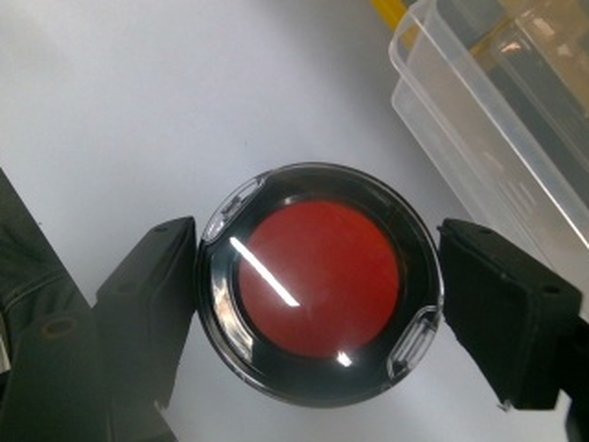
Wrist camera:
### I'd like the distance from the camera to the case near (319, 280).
8.5 centimeters.

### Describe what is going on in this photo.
A dark gripper has its two jaws on either side of a round black case with a clear lid and a red centre. Below it is a pale, plain surface, with part of a clear plastic container at the upper right. Some dark material shows at the left edge.

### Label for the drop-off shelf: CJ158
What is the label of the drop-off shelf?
CJ158

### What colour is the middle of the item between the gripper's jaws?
The middle of the item is red.

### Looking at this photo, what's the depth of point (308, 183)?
9.0 centimeters.

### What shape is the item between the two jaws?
The item is round.

